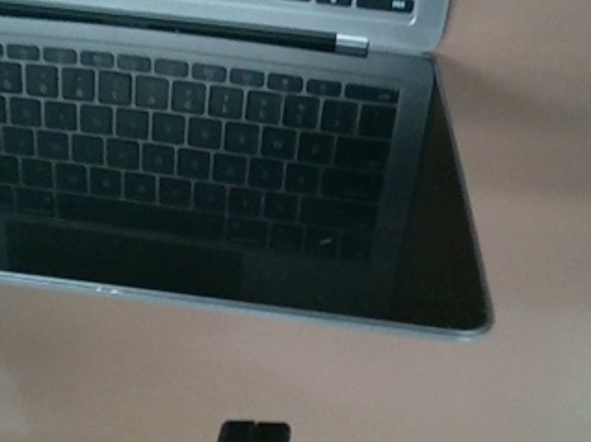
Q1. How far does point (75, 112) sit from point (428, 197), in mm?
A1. roughly 136 mm

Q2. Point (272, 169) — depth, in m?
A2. The camera is 0.242 m from point (272, 169).

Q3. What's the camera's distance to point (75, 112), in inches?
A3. Looks like 10.6 in.

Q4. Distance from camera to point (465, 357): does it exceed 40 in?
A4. No

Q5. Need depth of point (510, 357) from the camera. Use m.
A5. The camera is 0.468 m from point (510, 357).

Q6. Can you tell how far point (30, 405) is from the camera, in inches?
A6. Looks like 21.5 in.

